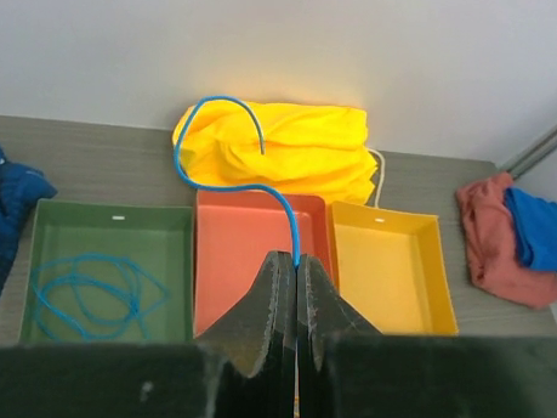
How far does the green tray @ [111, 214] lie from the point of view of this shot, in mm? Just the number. 620
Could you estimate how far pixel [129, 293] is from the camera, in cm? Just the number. 61.8
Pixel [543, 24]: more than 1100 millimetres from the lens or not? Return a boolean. false
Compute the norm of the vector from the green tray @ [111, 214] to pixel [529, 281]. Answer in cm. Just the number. 66.1
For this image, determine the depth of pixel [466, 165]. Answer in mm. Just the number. 930
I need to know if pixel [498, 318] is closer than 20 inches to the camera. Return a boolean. false
